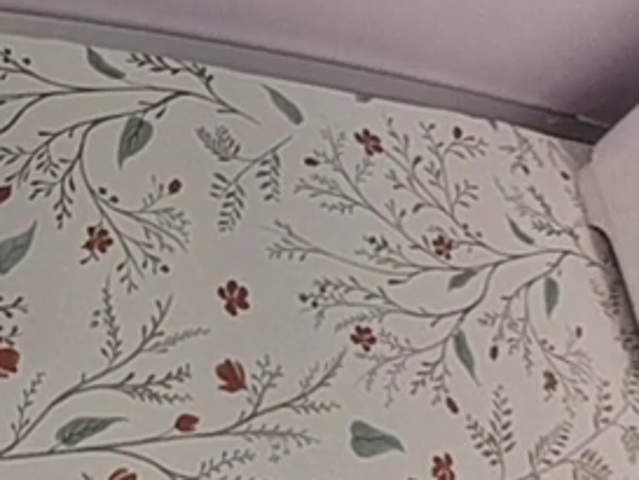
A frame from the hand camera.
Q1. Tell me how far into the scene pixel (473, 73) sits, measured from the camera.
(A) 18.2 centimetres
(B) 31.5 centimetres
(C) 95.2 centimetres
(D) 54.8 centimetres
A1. (D) 54.8 centimetres

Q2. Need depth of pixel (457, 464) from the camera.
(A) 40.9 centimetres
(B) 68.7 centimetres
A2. (A) 40.9 centimetres

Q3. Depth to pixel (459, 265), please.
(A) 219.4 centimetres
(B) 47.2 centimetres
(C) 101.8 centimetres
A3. (B) 47.2 centimetres

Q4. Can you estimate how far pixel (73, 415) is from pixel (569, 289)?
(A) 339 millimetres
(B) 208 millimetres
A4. (A) 339 millimetres

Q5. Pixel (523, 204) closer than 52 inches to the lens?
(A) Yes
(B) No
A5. (A) Yes

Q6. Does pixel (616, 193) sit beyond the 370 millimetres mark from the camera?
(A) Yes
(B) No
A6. (A) Yes

